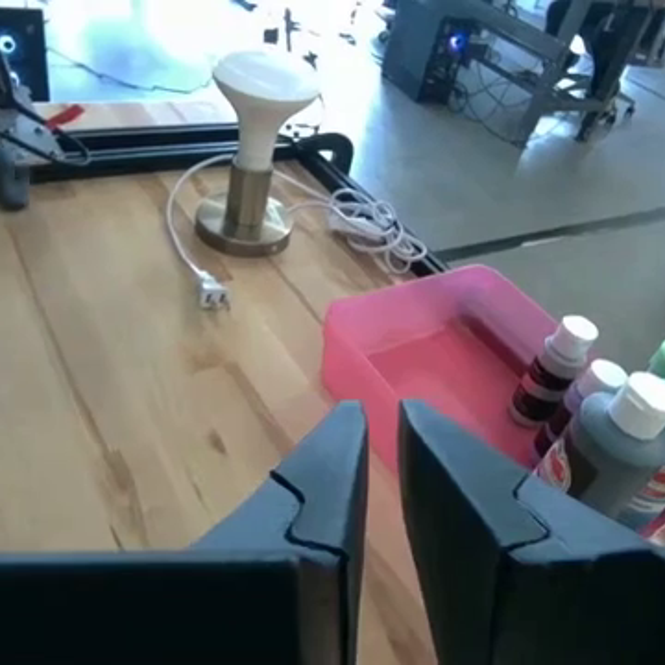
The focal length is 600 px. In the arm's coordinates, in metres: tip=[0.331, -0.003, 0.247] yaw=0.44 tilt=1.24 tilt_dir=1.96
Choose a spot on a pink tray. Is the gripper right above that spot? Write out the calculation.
Pink tray: pixel (433, 340)
Where the gripper would land: below the image
Gap right in the image ≈ 0.120 m
Gap up in the image ≈ 0.344 m
Image right, in the arm's axes = (cos(yaw), sin(yaw)) = (cos(0.44), sin(0.44)) = (0.905, 0.426)
Image up, in the arm's axes = (-sin(yaw), cos(yaw)) = (-0.426, 0.905)
Move = gap right × image right + gap up × image up = 0.120 × (0.905, 0.426) + 0.344 × (-0.426, 0.905) = (-0.038, 0.362) m
Target = tip + move = (0.331, -0.003) + (-0.038, 0.362) = (0.293, 0.359) m
Distance to move = √((-0.038)² + 0.362²) = 0.364 m
Lined up (within 0.02 m)? 0.364 ≥ 0.02, so no
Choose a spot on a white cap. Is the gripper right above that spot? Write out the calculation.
White cap: pixel (645, 405)
Where the gripper would land: below the image
Gap right in the image ≈ 0.160 m
Gap up in the image ≈ 0.128 m
Image right, in the arm's axes = (cos(yaw), sin(yaw)) = (cos(0.44), sin(0.44)) = (0.905, 0.426)
Image up, in the arm's axes = (-sin(yaw), cos(yaw)) = (-0.426, 0.905)
Move = gap right × image right + gap up × image up = 0.160 × (0.905, 0.426) + 0.128 × (-0.426, 0.905) = (0.090, 0.184) m
Target = tip + move = (0.331, -0.003) + (0.090, 0.184) = (0.421, 0.181) m
Distance to move = √(0.090² + 0.184²) = 0.205 m
Lined up (within 0.02 m)? 0.205 ≥ 0.02, so no
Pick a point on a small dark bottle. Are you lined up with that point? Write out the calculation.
Small dark bottle: pixel (555, 368)
Where the gripper would land: below the image
Gap right in the image ≈ 0.188 m
Gap up in the image ≈ 0.256 m
Image right, in the arm's axes = (cos(yaw), sin(yaw)) = (cos(0.44), sin(0.44)) = (0.905, 0.426)
Image up, in the arm's axes = (-sin(yaw), cos(yaw)) = (-0.426, 0.905)
Move = gap right × image right + gap up × image up = 0.188 × (0.905, 0.426) + 0.256 × (-0.426, 0.905) = (0.061, 0.312) m
Target = tip + move = (0.331, -0.003) + (0.061, 0.312) = (0.392, 0.309) m
Distance to move = √(0.061² + 0.312²) = 0.318 m
Lined up (within 0.02 m)? 0.318 ≥ 0.02, so no
